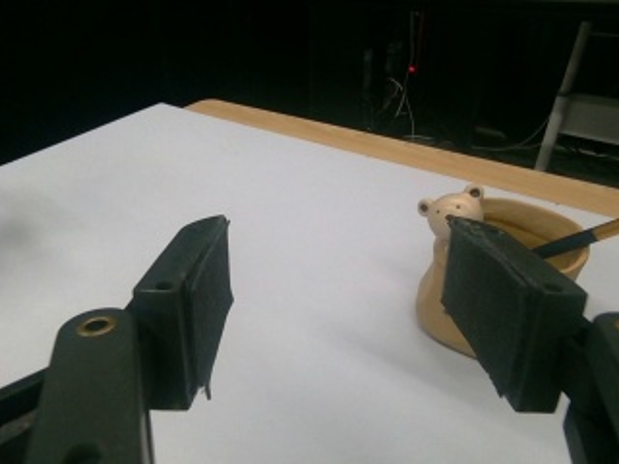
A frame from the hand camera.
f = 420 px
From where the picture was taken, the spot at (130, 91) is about 132.3 cm away.
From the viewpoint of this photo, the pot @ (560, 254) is 23.2 cm away.
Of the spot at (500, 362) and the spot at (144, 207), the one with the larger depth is the spot at (144, 207).
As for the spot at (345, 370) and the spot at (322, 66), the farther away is the spot at (322, 66).
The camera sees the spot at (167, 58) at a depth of 141.5 cm.
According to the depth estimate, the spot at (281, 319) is 29.6 cm from the camera.
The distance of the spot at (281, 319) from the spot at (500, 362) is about 22.5 cm.
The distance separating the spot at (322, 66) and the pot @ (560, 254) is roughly 144.7 cm.
